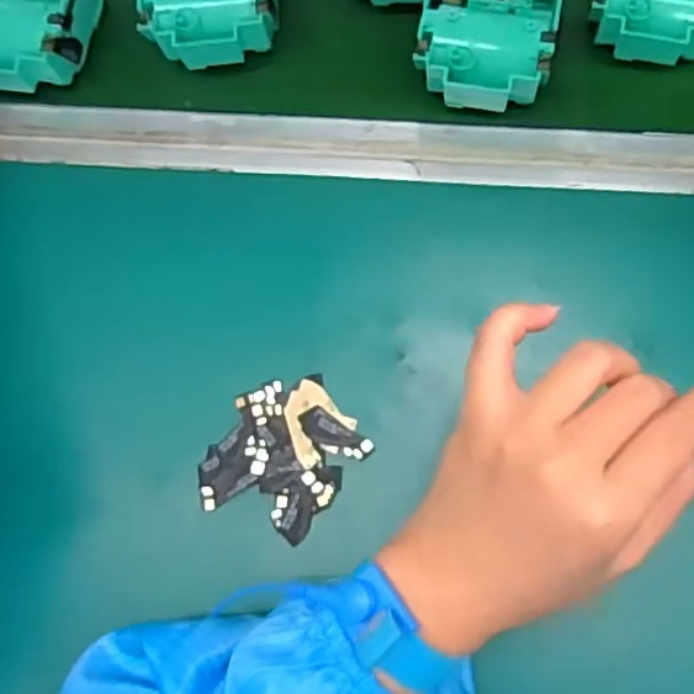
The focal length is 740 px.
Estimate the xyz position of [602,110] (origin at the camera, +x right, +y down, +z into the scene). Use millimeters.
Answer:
(149, -138, 424)

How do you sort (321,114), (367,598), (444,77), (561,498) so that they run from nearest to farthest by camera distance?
(561,498) → (367,598) → (444,77) → (321,114)

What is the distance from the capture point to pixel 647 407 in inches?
10.43

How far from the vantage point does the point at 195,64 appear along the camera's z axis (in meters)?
0.435

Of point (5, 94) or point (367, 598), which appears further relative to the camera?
point (5, 94)

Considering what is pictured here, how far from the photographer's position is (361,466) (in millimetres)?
382

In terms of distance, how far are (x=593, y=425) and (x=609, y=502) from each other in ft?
0.092

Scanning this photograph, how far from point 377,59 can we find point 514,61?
0.288 ft

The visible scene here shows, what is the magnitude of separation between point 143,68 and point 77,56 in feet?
0.122

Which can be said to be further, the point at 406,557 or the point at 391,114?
the point at 391,114

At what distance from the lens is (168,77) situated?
45.5 centimetres

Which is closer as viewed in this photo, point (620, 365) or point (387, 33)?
point (620, 365)

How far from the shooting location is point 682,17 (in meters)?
0.390

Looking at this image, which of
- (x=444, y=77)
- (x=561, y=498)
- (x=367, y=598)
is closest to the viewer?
(x=561, y=498)

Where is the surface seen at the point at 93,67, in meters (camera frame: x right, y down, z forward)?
(-0.155, -0.172, 0.470)

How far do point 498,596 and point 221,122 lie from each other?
310 millimetres

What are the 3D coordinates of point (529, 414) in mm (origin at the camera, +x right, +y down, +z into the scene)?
(68, 25, 271)

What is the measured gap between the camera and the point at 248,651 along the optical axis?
0.297m

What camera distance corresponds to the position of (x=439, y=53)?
0.403 meters

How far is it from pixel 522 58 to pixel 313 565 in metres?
0.289

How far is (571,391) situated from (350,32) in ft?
0.934

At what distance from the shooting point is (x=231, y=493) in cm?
38.8

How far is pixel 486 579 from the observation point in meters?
0.276
